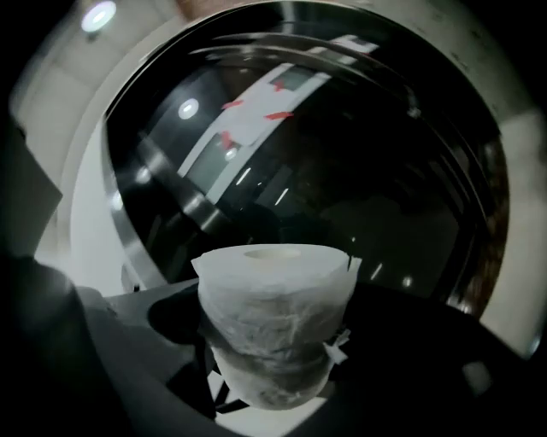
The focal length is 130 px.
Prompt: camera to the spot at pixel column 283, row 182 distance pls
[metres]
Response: 0.374 m

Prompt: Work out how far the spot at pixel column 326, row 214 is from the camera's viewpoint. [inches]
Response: 13.6 in

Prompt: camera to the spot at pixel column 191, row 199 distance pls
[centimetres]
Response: 40.6 cm

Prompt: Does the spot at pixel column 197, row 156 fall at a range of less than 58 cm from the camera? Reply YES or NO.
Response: YES

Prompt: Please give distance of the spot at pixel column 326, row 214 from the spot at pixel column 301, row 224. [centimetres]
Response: 7.7 cm

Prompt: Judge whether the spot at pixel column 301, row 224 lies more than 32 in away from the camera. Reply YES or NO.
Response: NO

